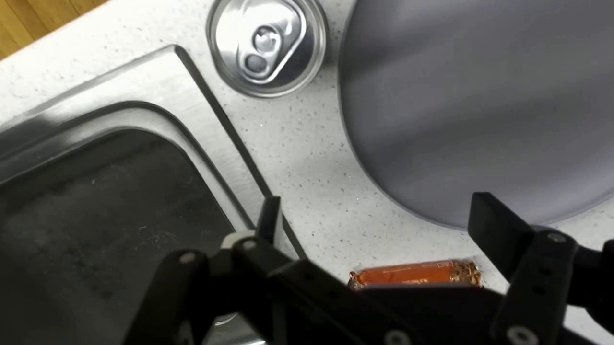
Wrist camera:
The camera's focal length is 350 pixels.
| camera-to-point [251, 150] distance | 29.1 cm |
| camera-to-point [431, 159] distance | 28.6 cm |
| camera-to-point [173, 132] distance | 28.6 cm |
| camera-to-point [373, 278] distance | 32.7 cm |
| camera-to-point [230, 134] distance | 28.5 cm |
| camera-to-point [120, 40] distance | 25.5 cm |
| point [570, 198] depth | 29.2 cm |
